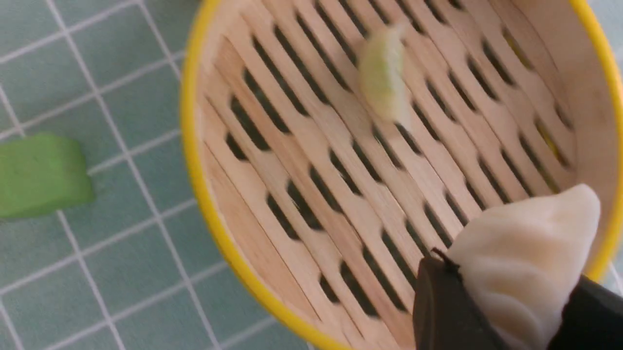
Q: Which lies at a shorter distance from the camera: point (542, 302) or point (42, 30)? Format: JSON
A: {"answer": "point (542, 302)"}
Q: What's the depth of point (61, 52) in this frame? Give it in centimetres. Round it. Format: JSON
A: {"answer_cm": 25}
Q: Depth check: which is nearer the camera, point (531, 257) or point (121, 334)? Format: JSON
A: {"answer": "point (531, 257)"}
